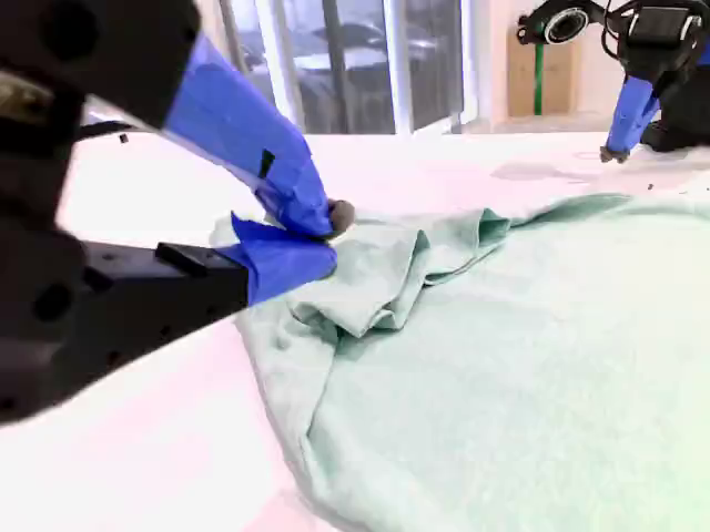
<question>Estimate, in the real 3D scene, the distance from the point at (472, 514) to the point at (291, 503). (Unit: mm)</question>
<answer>61 mm</answer>
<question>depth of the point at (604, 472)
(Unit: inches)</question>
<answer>6.6 in</answer>
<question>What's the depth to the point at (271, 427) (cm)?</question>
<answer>20.4 cm</answer>
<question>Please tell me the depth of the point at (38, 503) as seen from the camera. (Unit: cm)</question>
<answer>17.8 cm</answer>
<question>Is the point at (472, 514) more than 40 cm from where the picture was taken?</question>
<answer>no</answer>
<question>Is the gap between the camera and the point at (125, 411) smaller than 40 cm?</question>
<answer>yes</answer>
